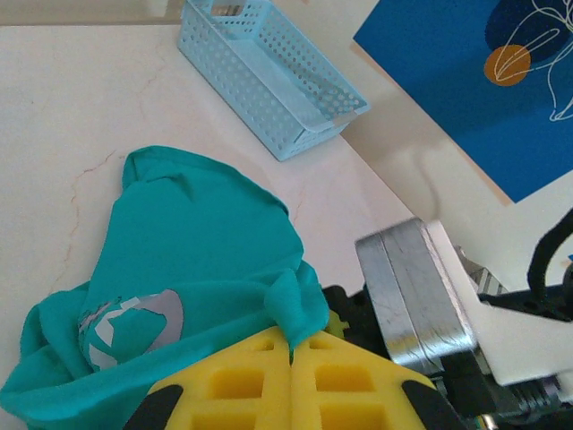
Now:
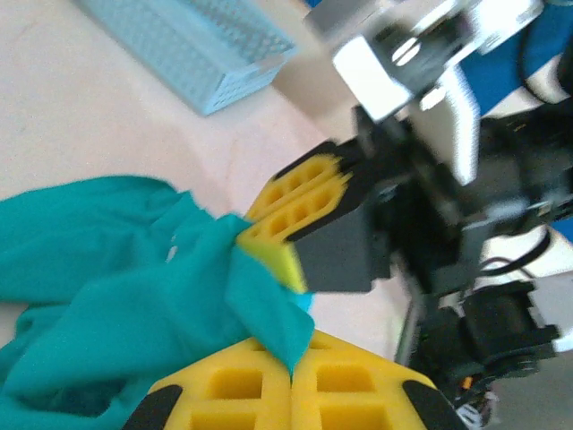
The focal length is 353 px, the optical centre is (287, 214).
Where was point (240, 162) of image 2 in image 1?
[307, 205]
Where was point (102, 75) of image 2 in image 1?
[202, 121]
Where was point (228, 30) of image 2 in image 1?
[307, 83]
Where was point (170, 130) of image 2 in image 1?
[252, 172]
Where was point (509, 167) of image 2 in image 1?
moved
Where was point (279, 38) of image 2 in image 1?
[353, 95]
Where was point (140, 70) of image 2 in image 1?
[231, 117]
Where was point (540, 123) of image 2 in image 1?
moved
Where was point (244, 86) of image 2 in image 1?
[318, 137]
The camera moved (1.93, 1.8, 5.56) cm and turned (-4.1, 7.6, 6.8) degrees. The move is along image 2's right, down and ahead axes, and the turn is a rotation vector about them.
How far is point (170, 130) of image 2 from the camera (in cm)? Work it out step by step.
Match in image 1: (252, 172)
Lens distortion: small
Without the rotation = (252, 172) rotated by (4.1, -7.6, -6.8) degrees = (197, 152)
Shift in x = 197 − 170 = 27 px
Pixels from centre = 197 − 287 = -90 px
Depth = (focal length × move right − pixels from centre × move ahead) ÷ shift = (353 × 1.93 − (-90) × 5.56) ÷ 27 = (681.29 − (-500.4)) ÷ 27 = 1181.69 ÷ 27 = 43.8 cm
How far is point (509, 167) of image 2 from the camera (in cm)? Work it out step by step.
Match in image 1: it moved, so can't triangulate
Estimated depth ≈ 14.8 cm
